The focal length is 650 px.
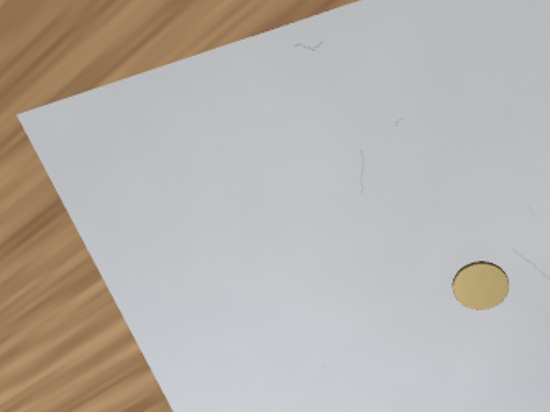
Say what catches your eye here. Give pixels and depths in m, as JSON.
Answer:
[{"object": "coin", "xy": [480, 286], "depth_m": 0.236}]

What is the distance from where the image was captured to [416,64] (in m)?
0.209

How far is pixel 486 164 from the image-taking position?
8.60 inches

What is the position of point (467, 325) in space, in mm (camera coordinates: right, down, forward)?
(75, 47, 247)

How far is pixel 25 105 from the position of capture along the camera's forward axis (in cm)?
24.0

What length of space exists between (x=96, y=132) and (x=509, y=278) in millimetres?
161

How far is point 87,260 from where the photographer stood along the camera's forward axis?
0.869 feet

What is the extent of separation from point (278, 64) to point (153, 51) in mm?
43

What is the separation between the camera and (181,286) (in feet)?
0.860

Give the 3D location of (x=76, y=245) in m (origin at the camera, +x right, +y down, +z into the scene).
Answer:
(-0.080, 0.016, 0.263)

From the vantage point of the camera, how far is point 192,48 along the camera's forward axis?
0.220m

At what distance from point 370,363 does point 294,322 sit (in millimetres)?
36

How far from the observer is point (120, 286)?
26.7 cm

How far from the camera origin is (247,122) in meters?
0.227
